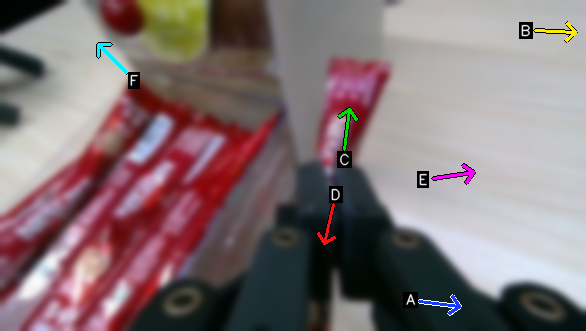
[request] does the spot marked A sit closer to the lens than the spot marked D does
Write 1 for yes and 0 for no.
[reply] 1
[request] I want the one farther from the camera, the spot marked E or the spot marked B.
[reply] the spot marked B
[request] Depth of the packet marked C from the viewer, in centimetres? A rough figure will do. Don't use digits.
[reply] twelve centimetres
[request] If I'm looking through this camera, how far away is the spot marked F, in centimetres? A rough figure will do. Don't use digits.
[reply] forty-four centimetres
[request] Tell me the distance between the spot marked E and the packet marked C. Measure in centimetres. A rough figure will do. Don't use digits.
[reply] fifteen centimetres
